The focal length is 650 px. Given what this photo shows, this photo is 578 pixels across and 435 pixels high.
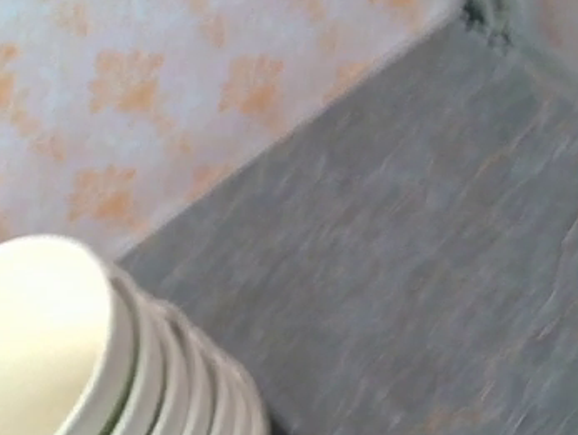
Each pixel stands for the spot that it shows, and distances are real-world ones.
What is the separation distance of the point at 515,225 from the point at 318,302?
13.5 centimetres

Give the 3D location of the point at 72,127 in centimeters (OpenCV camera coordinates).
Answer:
(-15.0, -6.2, 47.6)

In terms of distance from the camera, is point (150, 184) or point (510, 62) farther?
point (150, 184)

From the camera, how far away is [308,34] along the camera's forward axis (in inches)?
20.21

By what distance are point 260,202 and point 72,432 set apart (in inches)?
12.68

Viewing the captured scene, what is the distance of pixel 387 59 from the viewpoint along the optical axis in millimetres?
545

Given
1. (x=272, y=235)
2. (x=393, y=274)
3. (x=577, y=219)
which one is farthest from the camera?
(x=272, y=235)

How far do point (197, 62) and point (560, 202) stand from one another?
0.892 ft

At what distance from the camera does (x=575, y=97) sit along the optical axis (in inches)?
17.15

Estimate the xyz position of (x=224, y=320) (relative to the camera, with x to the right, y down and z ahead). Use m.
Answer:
(-0.044, 0.071, 0.448)

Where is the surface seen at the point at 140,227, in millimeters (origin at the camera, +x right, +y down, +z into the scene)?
(-120, 9, 547)

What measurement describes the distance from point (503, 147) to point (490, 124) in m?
0.024

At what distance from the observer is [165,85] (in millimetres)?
489

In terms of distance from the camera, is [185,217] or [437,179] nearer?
[437,179]

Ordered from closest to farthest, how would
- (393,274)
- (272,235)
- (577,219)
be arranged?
(577,219)
(393,274)
(272,235)

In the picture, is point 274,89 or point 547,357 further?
point 274,89

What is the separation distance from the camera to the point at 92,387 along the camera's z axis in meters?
0.189

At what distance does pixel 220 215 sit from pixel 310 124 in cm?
10.2

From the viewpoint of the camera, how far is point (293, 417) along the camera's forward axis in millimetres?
385

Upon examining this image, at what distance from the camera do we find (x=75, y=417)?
185 millimetres

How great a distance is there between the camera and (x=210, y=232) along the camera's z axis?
50.0cm

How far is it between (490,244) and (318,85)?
0.714 feet

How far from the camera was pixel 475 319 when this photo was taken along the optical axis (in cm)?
37.2
